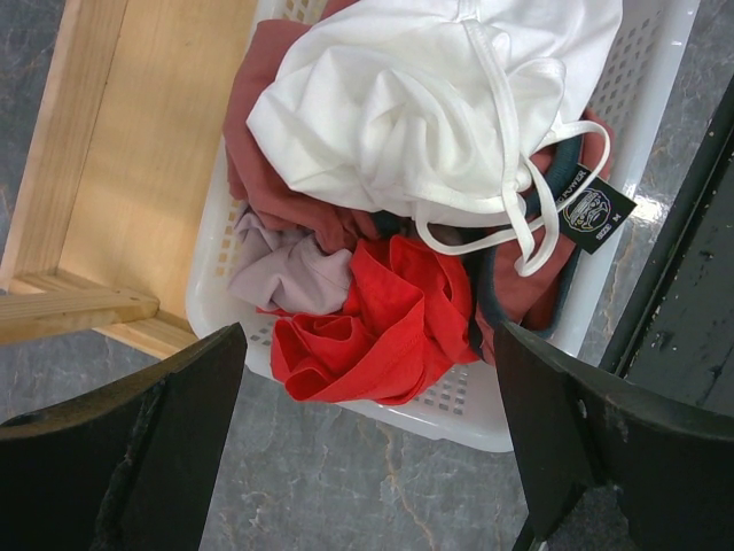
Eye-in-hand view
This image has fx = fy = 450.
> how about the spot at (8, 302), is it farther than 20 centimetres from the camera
yes
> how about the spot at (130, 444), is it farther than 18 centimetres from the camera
no
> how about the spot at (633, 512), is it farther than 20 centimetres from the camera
no
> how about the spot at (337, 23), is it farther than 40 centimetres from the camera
no
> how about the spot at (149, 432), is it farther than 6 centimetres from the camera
yes
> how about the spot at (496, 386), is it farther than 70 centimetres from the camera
no
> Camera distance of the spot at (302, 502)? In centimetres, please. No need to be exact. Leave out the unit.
43
